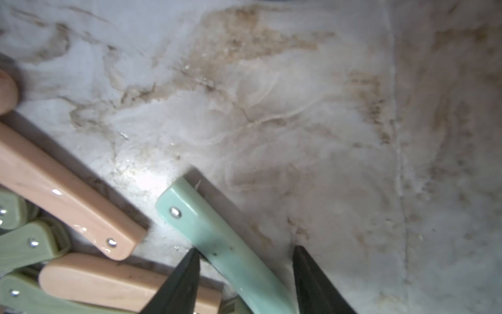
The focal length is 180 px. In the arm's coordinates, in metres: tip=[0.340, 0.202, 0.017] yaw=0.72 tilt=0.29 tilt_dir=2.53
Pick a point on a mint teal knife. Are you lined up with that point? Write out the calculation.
Mint teal knife: pixel (206, 231)
Spot straight below the gripper: (248, 256)
Gap right in the picture: about -0.019 m
Gap up in the picture: about 0.019 m
Picture right, in the arm's axes = (cos(yaw), sin(yaw)) = (cos(0.72), sin(0.72)) = (0.752, 0.659)
Picture up, in the arm's axes = (-sin(yaw), cos(yaw)) = (-0.659, 0.752)
Move = gap right * picture right + gap up * picture up = -0.019 * (0.752, 0.659) + 0.019 * (-0.659, 0.752) = (-0.027, 0.002) m
Goal = tip + move = (0.340, 0.202) + (-0.027, 0.002) = (0.313, 0.204) m
Length of the move = sqrt((-0.027)^2 + 0.002^2) = 0.027 m
Lined up (within 0.02 m)? 0.027 >= 0.02, so no
